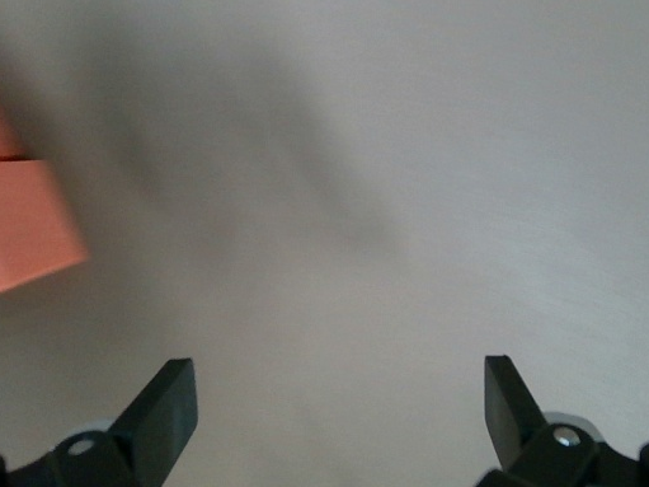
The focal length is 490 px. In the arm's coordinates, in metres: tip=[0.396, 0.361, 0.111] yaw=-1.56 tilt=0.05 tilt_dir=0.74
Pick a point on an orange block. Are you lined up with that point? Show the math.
Orange block: pixel (22, 238)
Where the gripper would land: (359, 273)
Gap right in the image: about -0.170 m
Gap up in the image: about 0.027 m
Image right, in the arm's axes = (cos(yaw), sin(yaw)) = (cos(-1.56), sin(-1.56)) = (0.011, -1.000)
Image up, in the arm's axes = (-sin(yaw), cos(yaw)) = (1.000, 0.011)
Move = gap right * image right + gap up * image up = -0.170 * (0.011, -1.000) + 0.027 * (1.000, 0.011) = (0.025, 0.170) m
Goal = tip + move = (0.396, 0.361) + (0.025, 0.170) = (0.421, 0.531) m
Distance to move = sqrt(0.025^2 + 0.170^2) = 0.172 m
Lined up (within 0.02 m)? 0.172 >= 0.02, so no
